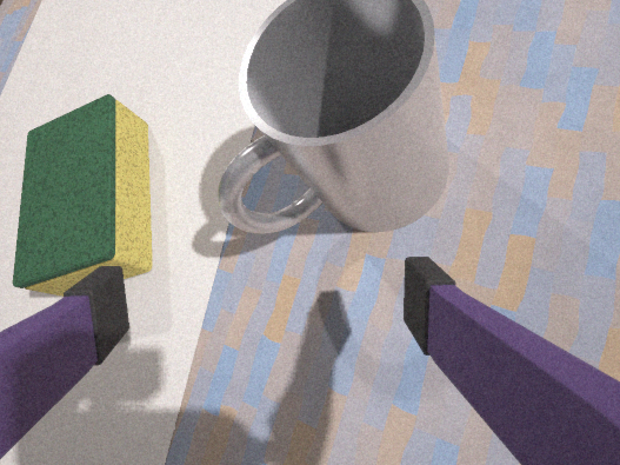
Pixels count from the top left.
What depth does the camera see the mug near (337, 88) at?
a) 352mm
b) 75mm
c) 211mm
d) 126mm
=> c
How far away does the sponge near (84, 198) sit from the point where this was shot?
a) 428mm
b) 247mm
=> b
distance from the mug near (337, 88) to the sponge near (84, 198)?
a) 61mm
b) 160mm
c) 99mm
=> b
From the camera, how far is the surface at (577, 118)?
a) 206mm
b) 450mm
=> a
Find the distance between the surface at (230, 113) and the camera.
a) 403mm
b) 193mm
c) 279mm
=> c
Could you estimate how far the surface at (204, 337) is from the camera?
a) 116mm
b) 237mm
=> b
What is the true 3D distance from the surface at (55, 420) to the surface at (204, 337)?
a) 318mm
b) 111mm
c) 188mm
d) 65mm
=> b
